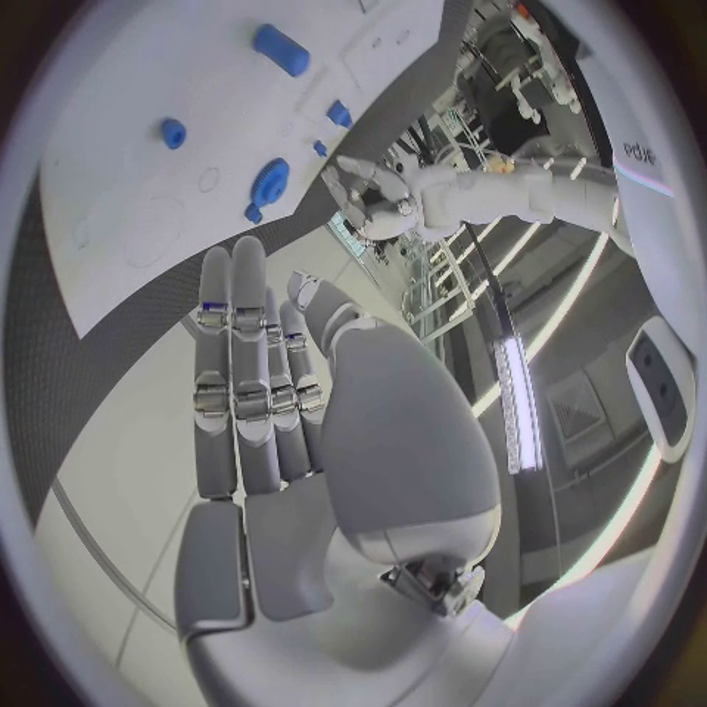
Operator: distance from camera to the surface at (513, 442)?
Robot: 48.6 cm
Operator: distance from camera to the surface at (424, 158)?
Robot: 61.0 cm
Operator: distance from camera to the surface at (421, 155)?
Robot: 61.0 cm
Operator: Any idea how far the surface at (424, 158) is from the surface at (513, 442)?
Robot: 90.3 cm
